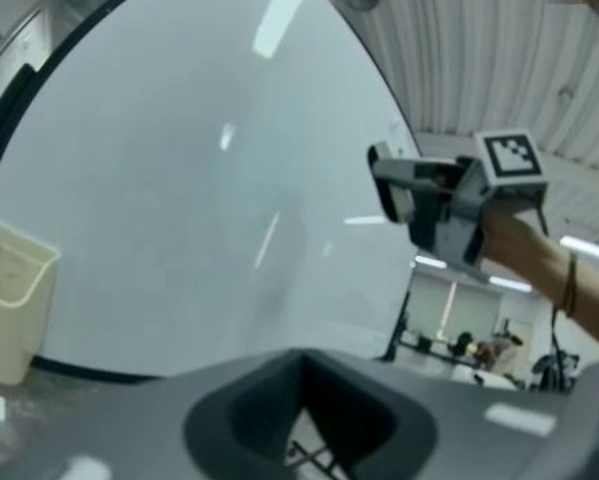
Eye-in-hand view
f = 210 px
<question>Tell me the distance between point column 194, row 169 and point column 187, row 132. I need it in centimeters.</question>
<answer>5.2 centimeters</answer>
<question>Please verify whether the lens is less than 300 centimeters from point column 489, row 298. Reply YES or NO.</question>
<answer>NO</answer>
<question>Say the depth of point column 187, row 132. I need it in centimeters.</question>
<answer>24.4 centimeters</answer>
